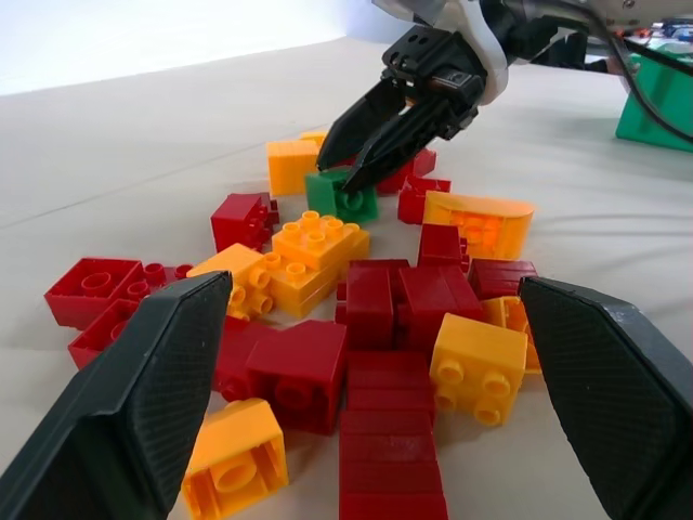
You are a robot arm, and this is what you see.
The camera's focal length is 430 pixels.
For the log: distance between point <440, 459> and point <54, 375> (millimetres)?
162 millimetres
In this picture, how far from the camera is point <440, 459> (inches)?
5.7 inches
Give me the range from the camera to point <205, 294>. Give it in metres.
0.086 metres
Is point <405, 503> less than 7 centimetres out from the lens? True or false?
False
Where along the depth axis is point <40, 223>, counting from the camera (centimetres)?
28.3 centimetres
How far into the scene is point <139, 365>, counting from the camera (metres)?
0.061 metres
